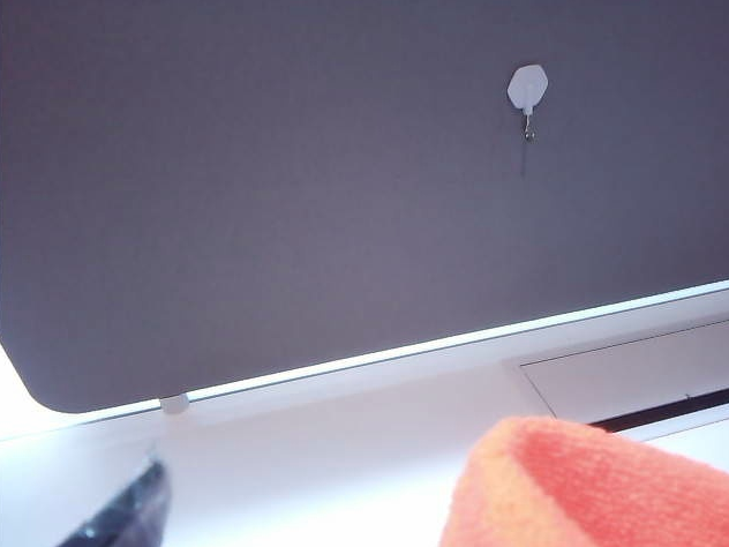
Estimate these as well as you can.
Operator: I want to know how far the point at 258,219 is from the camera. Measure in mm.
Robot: Approx. 390 mm
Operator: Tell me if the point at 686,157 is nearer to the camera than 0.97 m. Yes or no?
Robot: Yes
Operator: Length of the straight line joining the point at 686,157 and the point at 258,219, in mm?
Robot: Approx. 368 mm
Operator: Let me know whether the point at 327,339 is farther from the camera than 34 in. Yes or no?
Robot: No
